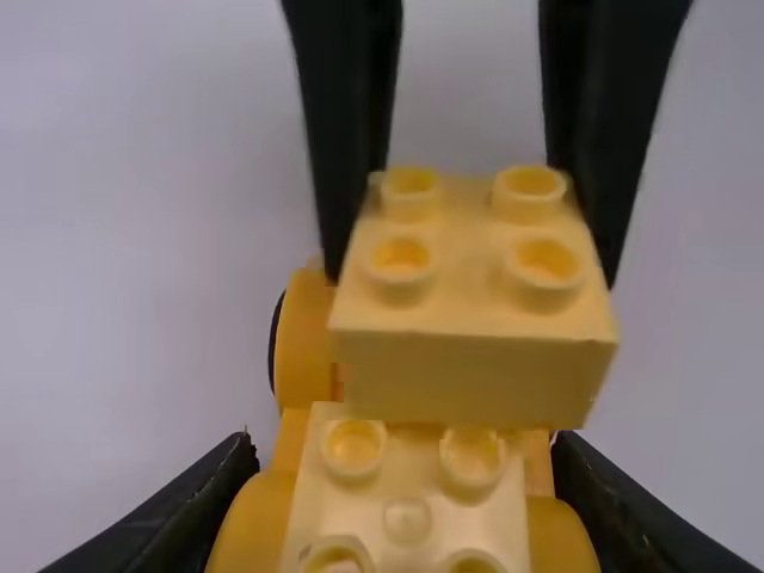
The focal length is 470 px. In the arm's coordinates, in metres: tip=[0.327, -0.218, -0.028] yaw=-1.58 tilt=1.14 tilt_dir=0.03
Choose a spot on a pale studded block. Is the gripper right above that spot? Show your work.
Pale studded block: pixel (406, 519)
Going straight down, the gripper lands at: (394, 460)
Offset right in the picture: about 0.003 m
Offset up in the picture: about -0.018 m
Picture right, in the arm's axes = (cos(yaw), sin(yaw)) = (cos(-1.58), sin(-1.58)) = (-0.009, -1.000)
Picture up, in the arm's axes = (-sin(yaw), cos(yaw)) = (1.000, -0.009)
Move = offset right * picture right + offset up * picture up = 0.003 * (-0.009, -1.000) + (-0.018) * (1.000, -0.009) = (-0.018, -0.003) m
New position = tip + move = (0.327, -0.218) + (-0.018, -0.003) = (0.309, -0.221) m
Length of the move = sqrt((-0.018)^2 + (-0.003)^2) = 0.018 m
Lined up (within 0.02 m)? 0.018 < 0.02, so yes
